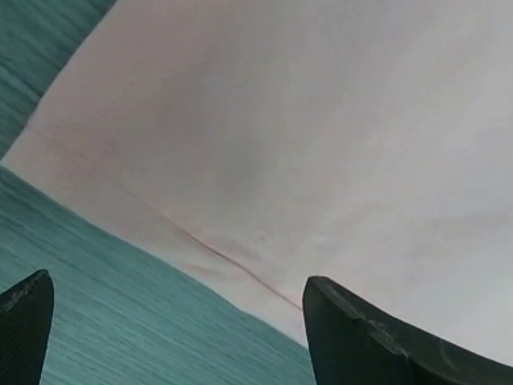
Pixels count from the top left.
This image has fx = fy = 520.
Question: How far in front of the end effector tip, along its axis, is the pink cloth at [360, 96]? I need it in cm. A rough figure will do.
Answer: It's 6 centimetres.

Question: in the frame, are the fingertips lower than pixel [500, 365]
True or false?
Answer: False.

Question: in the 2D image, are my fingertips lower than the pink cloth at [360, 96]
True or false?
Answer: True.

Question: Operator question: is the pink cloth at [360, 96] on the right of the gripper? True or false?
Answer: true

